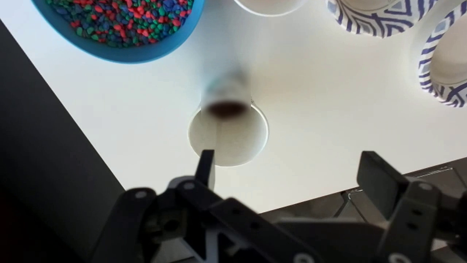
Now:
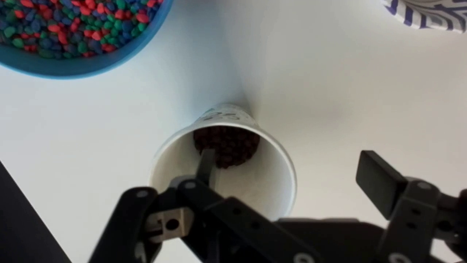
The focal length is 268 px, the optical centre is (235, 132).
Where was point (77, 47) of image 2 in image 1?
[132, 39]
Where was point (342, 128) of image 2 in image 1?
[306, 94]
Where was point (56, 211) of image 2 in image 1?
[106, 145]
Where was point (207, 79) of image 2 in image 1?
[214, 58]
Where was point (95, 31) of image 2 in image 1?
[144, 30]
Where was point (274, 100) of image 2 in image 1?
[260, 74]
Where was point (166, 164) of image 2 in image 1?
[195, 119]
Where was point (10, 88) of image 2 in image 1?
[75, 60]
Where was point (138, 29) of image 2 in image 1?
[173, 30]
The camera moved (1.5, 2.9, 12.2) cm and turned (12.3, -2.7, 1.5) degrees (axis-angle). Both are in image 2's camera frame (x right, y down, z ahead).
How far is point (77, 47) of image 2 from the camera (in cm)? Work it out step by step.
Same point in image 1: (132, 39)
Lens distortion: small
Corrected for the turn = (132, 39) rotated by (-12.3, 2.7, -1.5) degrees = (149, 103)
Disparity in x = 149 - 77 = 72 px
Pixels from centre = 149 - 235 = -86 px
Depth = (focal length * move right - pixels from centre * move ahead) / disparity = (268 * 1.5 - (-86) * 12.2) / 72 = (402 - (-1049.2)) / 72 = 1451.2 / 72 = 20.2 cm
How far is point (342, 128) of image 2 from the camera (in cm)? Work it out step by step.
Same point in image 1: (306, 94)
Lens distortion: small
Corrected for the turn = (306, 94) rotated by (-12.3, 2.7, -1.5) degrees = (319, 150)
Disparity in x = 319 - 342 = -23 px
Pixels from centre = 319 - 235 = 84 px
Depth = (focal length * move right - pixels from centre * move ahead) / disparity = (268 * 1.5 - 84 * 12.2) / (-23) = (402 - 1024.8) / (-23) = -622.8 / (-23) = 27.1 cm
